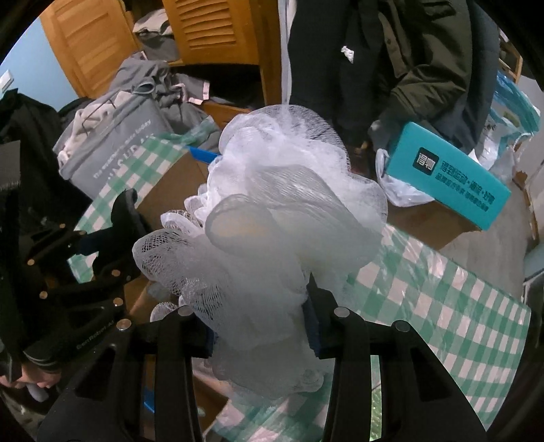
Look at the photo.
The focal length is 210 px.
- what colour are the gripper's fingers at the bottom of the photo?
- the gripper's fingers are black.
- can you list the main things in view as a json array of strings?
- ["sheer white mesh material", "cardboard box", "teal box", "checked cloth", "grey fabric bin", "dark clothes", "wooden slatted doors", "black gripper"]
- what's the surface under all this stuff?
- a checked cloth
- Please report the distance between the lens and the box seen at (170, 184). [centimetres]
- 28.9 cm
